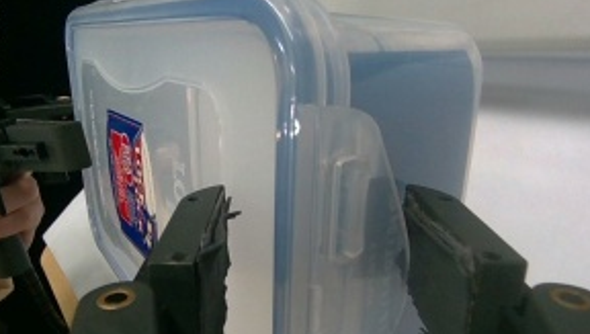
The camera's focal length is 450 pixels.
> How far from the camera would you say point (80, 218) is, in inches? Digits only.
19.2
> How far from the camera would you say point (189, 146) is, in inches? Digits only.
6.1
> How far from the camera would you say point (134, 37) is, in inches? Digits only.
7.1
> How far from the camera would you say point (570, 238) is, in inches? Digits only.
7.5
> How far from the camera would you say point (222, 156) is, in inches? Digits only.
4.9
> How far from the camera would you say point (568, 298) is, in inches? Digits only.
2.7
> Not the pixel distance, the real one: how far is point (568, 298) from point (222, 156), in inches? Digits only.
3.4
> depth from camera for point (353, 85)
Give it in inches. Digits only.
3.6
